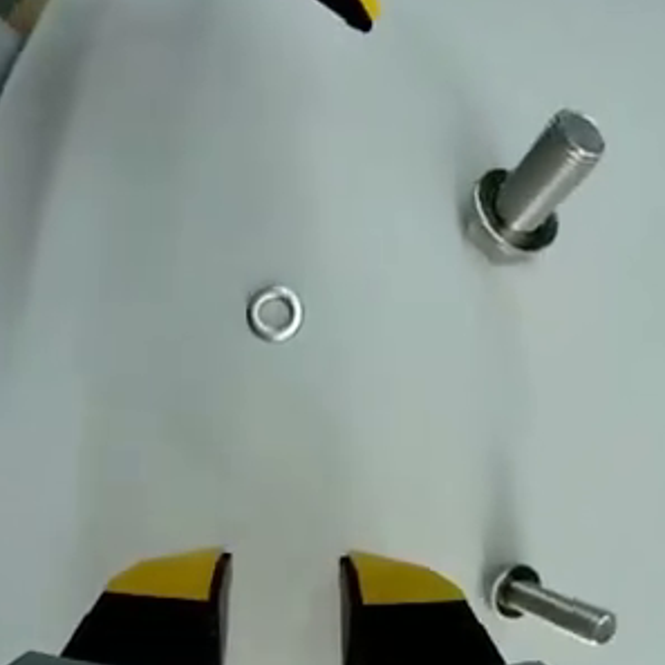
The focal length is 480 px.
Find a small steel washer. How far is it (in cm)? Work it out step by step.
Position in the image: (278, 294)
Opposite edges: (263, 289), (288, 340)
Apparent size = √((288 - 263)² + (340 - 289)²) = 57 px
Actual size ≈ 1.9 cm
Distance = focal length · actual size / apparent size = 480 · 1.9 / 57 = 16.0 cm
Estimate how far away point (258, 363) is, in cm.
15.7
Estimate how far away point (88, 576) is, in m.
0.14
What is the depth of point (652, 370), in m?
0.15
